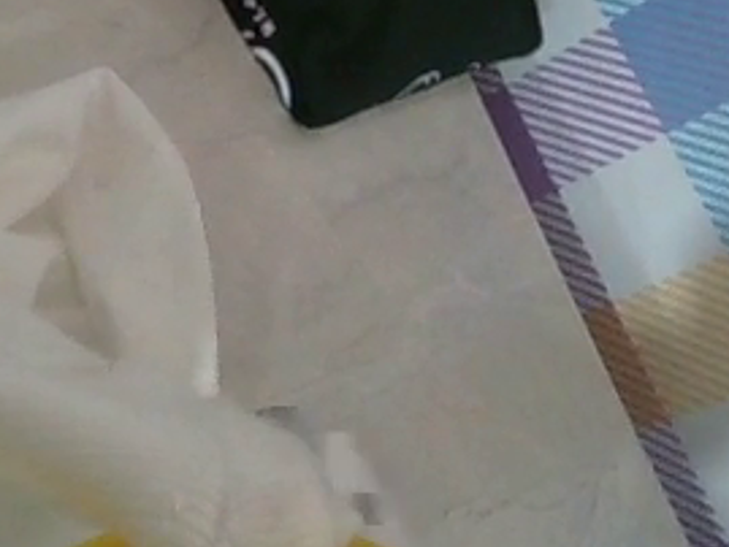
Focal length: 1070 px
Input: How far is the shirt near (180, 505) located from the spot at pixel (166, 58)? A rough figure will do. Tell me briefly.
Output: Around 18 inches, point to point.
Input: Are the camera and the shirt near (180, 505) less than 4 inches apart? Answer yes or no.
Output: yes
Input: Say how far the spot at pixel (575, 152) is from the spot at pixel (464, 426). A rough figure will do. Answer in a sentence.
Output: That's roughly 11 inches.
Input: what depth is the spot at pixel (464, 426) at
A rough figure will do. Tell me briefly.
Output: About 23 inches.
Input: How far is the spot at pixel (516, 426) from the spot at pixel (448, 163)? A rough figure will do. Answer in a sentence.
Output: It's about 7 inches.
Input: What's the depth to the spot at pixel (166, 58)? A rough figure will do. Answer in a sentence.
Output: That's 20 inches.
